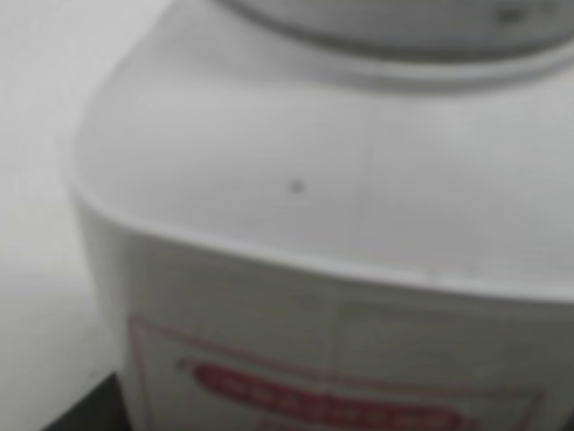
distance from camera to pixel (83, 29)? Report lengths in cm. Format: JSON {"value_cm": 26.4}
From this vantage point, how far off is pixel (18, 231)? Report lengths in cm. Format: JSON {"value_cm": 16.9}
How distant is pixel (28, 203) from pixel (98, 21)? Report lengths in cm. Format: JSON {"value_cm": 12.7}
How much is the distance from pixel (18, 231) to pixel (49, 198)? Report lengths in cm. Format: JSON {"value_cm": 1.6}
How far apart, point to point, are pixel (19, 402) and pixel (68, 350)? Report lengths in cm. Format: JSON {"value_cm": 1.5}
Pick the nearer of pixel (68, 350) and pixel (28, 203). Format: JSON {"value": "pixel (68, 350)"}
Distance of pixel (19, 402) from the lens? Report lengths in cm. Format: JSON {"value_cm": 13.1}
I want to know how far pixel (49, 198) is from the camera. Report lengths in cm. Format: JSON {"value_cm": 18.0}
